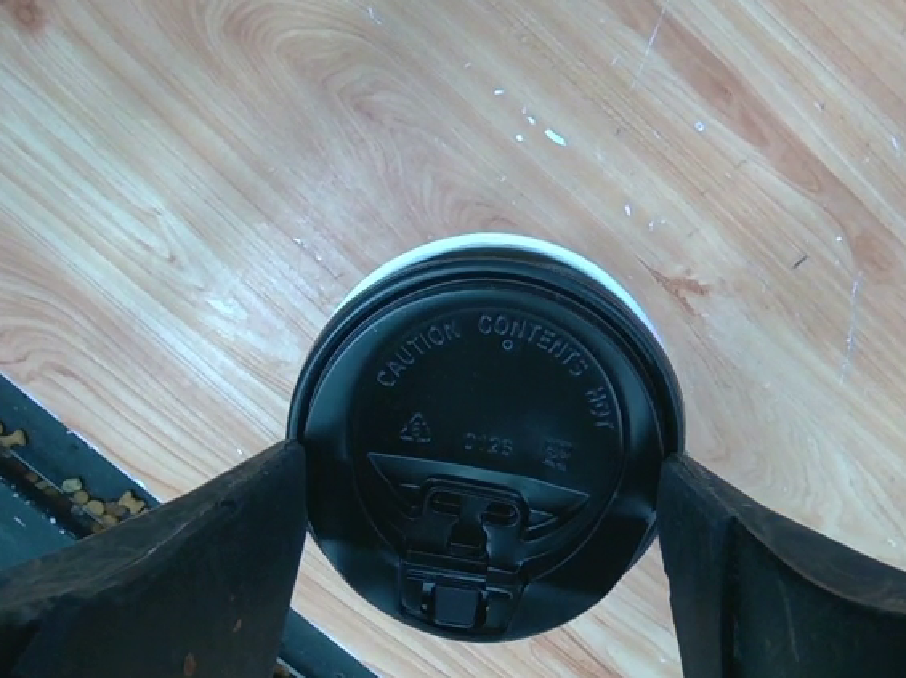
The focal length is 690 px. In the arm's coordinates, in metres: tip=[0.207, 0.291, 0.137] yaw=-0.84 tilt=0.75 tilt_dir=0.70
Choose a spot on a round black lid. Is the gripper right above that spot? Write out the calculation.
Round black lid: at (485, 411)
Where the gripper would land: (482, 459)
Gap right in the image: about 0.002 m
Gap up in the image: about 0.011 m
Image right, in the arm's axes = (cos(yaw), sin(yaw)) = (cos(-0.84), sin(-0.84)) = (0.667, -0.745)
Image up, in the arm's axes = (-sin(yaw), cos(yaw)) = (0.745, 0.667)
Move = gap right * image right + gap up * image up = 0.002 * (0.667, -0.745) + 0.011 * (0.745, 0.667) = (0.010, 0.006) m
Target = tip + move = (0.207, 0.291) + (0.010, 0.006) = (0.217, 0.297) m
Distance to move = sqrt(0.010^2 + 0.006^2) = 0.012 m
Lined up (within 0.02 m)? 0.012 < 0.02, so yes
